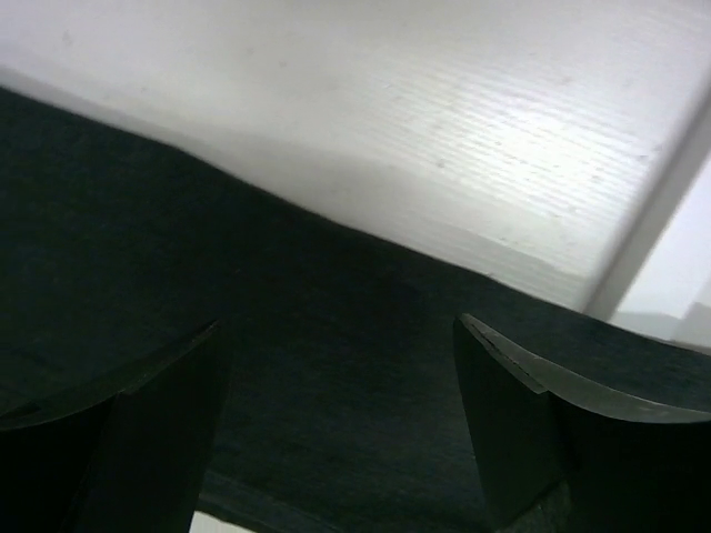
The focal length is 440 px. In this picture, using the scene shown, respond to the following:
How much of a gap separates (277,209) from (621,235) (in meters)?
0.156

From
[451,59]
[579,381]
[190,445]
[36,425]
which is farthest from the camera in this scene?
[451,59]

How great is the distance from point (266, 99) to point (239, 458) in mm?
165

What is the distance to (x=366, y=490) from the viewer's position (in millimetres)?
210

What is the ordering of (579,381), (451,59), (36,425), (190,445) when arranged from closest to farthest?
(36,425) → (579,381) → (190,445) → (451,59)

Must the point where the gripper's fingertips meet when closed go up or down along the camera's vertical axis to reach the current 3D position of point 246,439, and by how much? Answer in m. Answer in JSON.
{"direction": "down", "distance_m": 0.060}

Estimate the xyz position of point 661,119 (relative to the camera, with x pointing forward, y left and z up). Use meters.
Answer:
(0.188, -0.131, 0.065)

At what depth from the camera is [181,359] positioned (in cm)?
10.8

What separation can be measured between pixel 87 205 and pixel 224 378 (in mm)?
117

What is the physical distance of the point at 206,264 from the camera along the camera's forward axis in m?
0.199

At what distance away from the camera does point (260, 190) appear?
0.641 ft

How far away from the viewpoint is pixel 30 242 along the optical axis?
203 mm

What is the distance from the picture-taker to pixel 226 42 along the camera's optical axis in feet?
0.611

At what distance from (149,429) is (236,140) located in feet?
0.454

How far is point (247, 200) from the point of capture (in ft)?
0.639

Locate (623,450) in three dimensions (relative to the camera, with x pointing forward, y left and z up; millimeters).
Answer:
(55, -33, -22)

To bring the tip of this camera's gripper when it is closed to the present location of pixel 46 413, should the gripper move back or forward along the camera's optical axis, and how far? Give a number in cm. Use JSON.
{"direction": "back", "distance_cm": 7.5}

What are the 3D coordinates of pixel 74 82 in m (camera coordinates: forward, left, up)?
(0.191, 0.125, 0.083)

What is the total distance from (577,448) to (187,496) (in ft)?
0.306

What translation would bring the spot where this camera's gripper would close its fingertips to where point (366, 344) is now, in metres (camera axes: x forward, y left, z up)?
(0.049, -0.008, -0.014)

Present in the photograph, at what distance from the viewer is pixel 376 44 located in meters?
0.185

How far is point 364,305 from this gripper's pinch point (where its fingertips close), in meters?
0.048

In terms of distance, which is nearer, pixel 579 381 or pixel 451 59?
pixel 579 381

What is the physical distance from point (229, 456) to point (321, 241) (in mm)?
112

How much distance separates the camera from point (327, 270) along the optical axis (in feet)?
0.641

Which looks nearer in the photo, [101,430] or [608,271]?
[101,430]
